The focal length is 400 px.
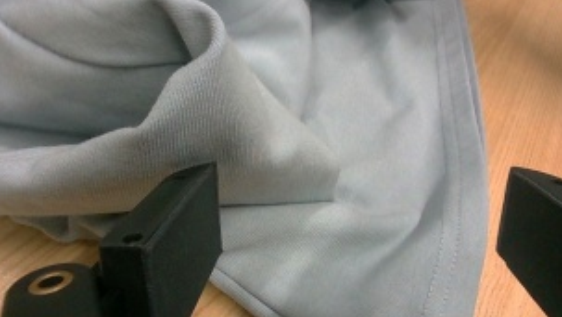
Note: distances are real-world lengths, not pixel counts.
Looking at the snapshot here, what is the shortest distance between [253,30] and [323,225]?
0.087 m

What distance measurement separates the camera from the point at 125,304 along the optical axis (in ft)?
0.212

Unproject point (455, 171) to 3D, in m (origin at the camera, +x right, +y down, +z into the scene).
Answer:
(0.086, 0.006, 0.191)

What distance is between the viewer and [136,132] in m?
0.089

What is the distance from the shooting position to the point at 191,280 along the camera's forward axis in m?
0.080

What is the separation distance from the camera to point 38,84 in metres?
0.125

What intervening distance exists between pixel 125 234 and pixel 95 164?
0.031 m

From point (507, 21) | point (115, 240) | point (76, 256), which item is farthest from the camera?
point (507, 21)

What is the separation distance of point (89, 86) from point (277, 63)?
0.079 metres

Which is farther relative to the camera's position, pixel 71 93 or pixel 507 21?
pixel 507 21

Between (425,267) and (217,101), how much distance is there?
0.117m

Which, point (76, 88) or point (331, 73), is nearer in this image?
point (76, 88)

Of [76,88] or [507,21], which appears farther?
[507,21]

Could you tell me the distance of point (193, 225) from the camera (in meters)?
0.082

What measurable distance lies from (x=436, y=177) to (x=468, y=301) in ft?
0.193

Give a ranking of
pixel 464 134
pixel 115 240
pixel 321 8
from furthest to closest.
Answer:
pixel 321 8 > pixel 464 134 > pixel 115 240

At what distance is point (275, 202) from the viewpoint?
0.151m

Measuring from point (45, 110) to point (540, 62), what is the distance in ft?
1.046

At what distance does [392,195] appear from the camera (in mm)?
177

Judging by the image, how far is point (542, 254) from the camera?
0.259 feet

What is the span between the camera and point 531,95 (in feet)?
0.849

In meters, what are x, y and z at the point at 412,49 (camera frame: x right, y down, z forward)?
(0.080, -0.066, 0.237)

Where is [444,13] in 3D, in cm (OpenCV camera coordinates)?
(11.2, -9.9, 26.6)
